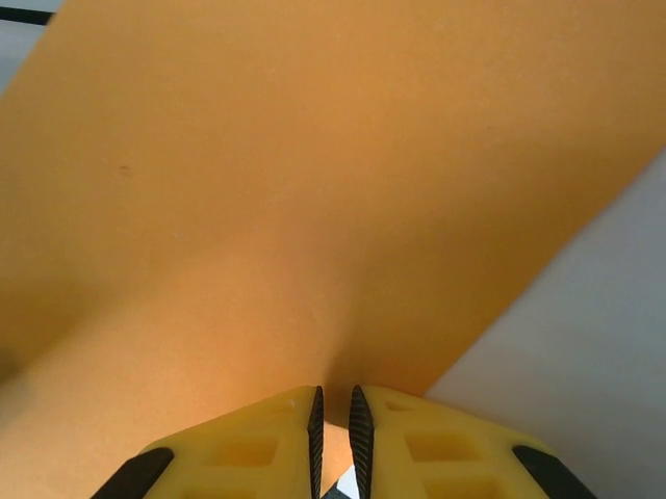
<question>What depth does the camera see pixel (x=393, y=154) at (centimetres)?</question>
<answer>7.4 centimetres.</answer>
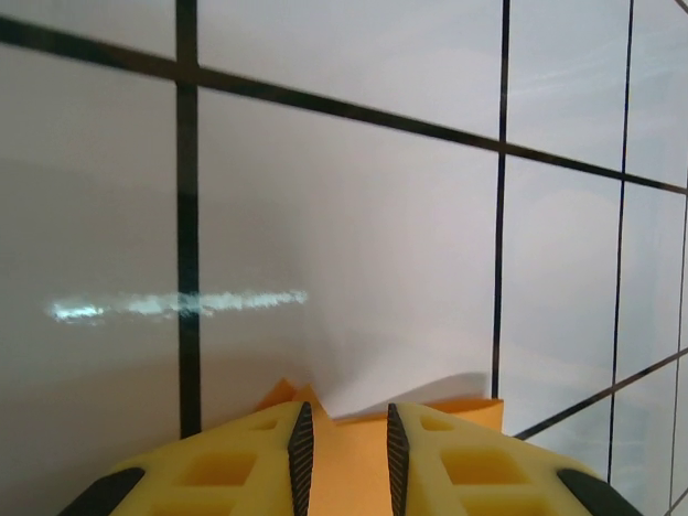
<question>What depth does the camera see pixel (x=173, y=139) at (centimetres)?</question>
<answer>7.6 centimetres.</answer>
